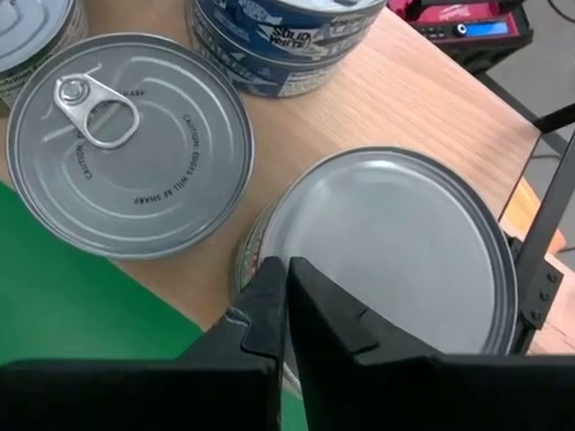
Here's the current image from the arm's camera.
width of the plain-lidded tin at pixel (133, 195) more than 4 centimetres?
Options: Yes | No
Yes

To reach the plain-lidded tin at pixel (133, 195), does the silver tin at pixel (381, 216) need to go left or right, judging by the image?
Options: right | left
left

